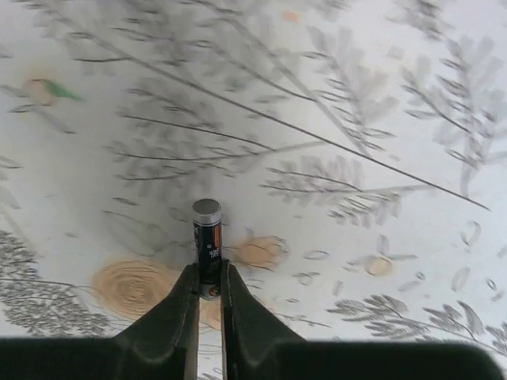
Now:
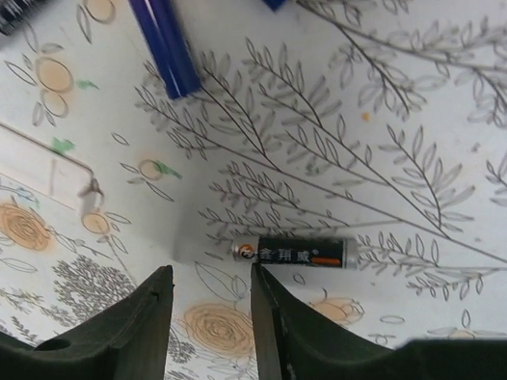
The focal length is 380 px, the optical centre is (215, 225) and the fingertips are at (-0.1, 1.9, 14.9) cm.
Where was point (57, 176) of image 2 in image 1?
out of view
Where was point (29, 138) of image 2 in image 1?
out of view
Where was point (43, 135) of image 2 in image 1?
out of view
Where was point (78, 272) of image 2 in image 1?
out of view
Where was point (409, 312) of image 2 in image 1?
[331, 244]
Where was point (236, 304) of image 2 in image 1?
[153, 258]
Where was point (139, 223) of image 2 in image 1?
[31, 166]
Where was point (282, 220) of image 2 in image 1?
[202, 150]
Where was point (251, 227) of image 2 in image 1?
[167, 160]
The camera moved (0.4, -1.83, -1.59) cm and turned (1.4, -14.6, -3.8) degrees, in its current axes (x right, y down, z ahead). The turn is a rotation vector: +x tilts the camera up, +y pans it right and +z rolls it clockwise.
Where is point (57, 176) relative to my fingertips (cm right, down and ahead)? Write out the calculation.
Same point in image 1: out of view, so can't triangulate
Estimated depth ≈ 14.7 cm
Right of the camera = (x − centre x) × depth / focal length = (57 − 215) × 14.7 / 380 = -6.1 cm
Down from the camera = (y − centre y) × depth / focal length = (176 − 225) × 14.7 / 380 = -1.9 cm
Offset = (right, down, depth) − fingertips = (-6.1, -1.9, 14.7) − (-0.1, 1.9, 14.9) = (-6.0, -3.8, -0.2) cm
Between the fingers? no
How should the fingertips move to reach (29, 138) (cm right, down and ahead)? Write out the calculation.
Same point in image 1: out of view, so can't triangulate
Estimated depth ≈ 14.1 cm
Right of the camera = (x − centre x) × depth / focal length = (29 − 215) × 14.1 / 380 = -6.9 cm
Down from the camera = (y − centre y) × depth / focal length = (138 − 225) × 14.1 / 380 = -3.2 cm
Offset = (right, down, depth) − fingertips = (-6.9, -3.2, 14.1) − (-0.1, 1.9, 14.9) = (-6.8, -5.1, -0.8) cm
Between the fingers? no
